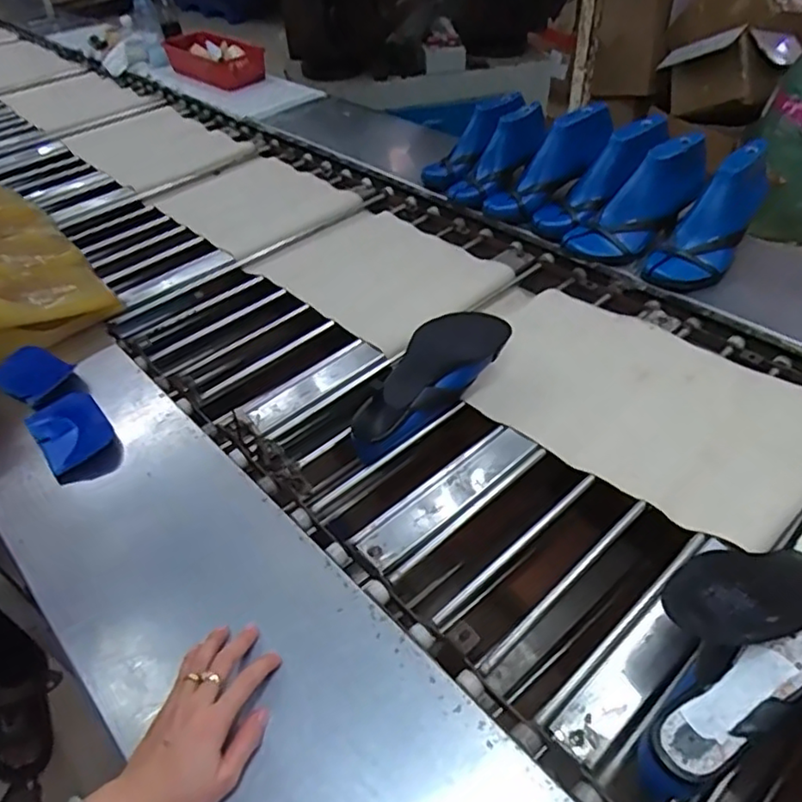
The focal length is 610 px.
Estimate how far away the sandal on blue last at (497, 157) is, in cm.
114.4
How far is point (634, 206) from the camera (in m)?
0.94
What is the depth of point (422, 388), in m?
0.76
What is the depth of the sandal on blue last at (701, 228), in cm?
92.6
